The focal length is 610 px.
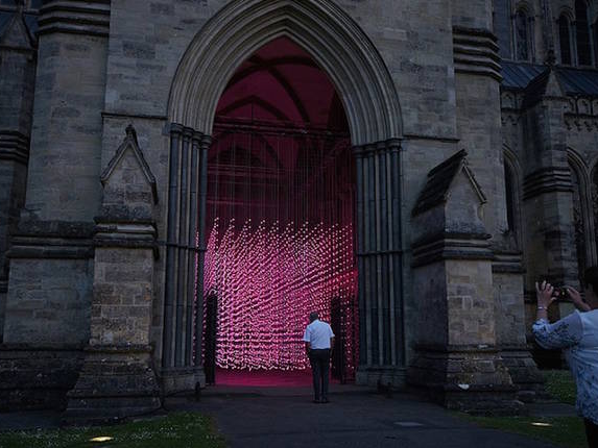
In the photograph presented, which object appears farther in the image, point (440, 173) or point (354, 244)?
point (354, 244)

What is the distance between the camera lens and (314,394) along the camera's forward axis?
10281 millimetres

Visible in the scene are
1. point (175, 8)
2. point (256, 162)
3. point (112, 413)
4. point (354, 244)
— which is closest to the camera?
point (112, 413)

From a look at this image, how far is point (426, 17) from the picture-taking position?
12.9m

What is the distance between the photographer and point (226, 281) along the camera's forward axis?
60.6 feet

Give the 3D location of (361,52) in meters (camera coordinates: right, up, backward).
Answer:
(1.30, 3.55, -12.59)

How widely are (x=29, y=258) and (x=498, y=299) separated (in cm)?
905

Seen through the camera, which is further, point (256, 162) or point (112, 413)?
point (256, 162)

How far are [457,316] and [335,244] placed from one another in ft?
21.5

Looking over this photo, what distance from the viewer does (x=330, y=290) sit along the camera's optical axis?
16.0 m

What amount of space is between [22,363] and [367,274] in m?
6.56

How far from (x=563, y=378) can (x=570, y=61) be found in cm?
1707

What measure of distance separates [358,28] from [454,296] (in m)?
6.00

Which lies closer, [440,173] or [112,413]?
[112,413]

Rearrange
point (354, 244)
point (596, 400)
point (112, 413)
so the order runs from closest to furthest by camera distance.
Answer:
point (596, 400) → point (112, 413) → point (354, 244)

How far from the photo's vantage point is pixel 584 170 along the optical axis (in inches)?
897

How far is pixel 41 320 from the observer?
1041cm

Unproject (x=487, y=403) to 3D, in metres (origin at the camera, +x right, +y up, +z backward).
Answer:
(2.90, -2.76, -9.32)

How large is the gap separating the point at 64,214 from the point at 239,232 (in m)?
8.63

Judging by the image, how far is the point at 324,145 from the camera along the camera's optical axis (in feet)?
52.4

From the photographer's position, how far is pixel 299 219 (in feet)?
54.5

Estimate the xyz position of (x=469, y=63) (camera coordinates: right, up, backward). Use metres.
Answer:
(3.77, 3.57, -13.47)

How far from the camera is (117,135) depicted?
1113 cm
